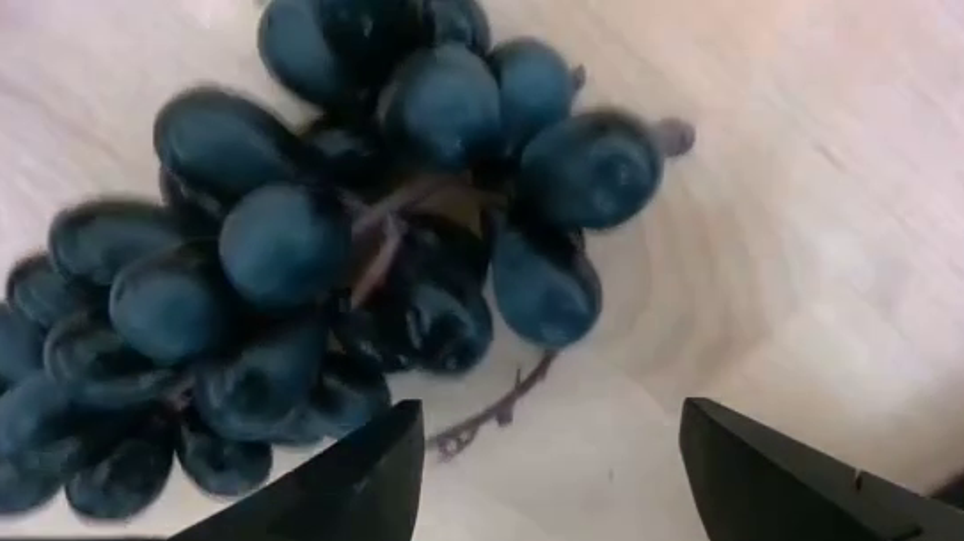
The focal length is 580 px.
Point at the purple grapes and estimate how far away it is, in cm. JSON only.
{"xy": [318, 266], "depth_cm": 9.4}
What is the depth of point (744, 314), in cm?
13.1
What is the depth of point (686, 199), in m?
0.120
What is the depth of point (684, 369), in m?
0.137
